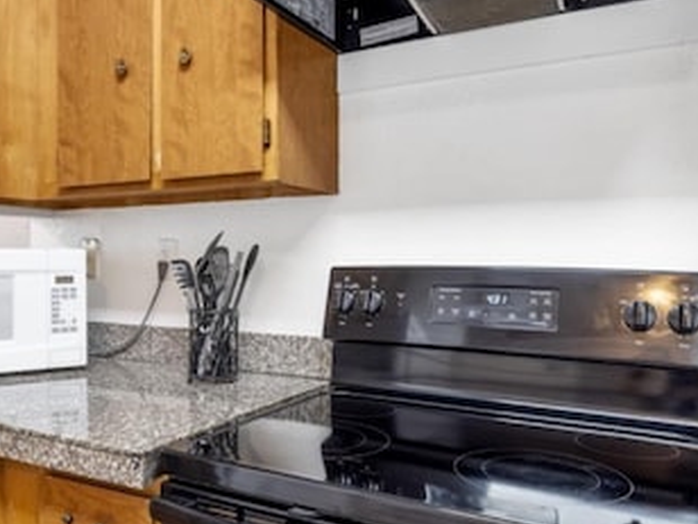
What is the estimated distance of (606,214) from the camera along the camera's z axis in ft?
4.32

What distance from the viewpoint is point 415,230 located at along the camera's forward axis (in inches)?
58.4

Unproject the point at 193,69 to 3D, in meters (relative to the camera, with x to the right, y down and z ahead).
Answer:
(-0.35, -0.42, 1.39)

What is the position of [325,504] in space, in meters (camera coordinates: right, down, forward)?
(-0.03, 0.31, 0.80)

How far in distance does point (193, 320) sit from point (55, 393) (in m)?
0.35

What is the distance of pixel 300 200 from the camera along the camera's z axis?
161cm

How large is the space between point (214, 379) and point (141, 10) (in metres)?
0.87

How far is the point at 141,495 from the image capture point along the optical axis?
938 mm

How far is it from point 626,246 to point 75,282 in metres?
1.29

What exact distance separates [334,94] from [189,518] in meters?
1.05

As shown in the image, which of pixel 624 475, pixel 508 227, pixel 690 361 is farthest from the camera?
pixel 508 227

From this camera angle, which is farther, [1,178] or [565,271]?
[1,178]

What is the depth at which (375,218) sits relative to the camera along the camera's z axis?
1.53 meters

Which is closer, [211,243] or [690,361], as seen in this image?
[690,361]

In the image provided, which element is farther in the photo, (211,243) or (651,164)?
(211,243)

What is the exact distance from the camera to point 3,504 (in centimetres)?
107

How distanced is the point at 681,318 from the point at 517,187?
1.37 ft

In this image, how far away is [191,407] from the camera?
1.21 metres

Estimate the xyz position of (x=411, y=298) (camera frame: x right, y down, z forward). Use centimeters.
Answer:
(13, 8, 138)

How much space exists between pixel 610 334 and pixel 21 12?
1.55 meters

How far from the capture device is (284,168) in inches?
53.1

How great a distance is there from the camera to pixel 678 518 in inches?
29.8

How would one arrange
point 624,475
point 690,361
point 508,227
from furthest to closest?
1. point 508,227
2. point 690,361
3. point 624,475
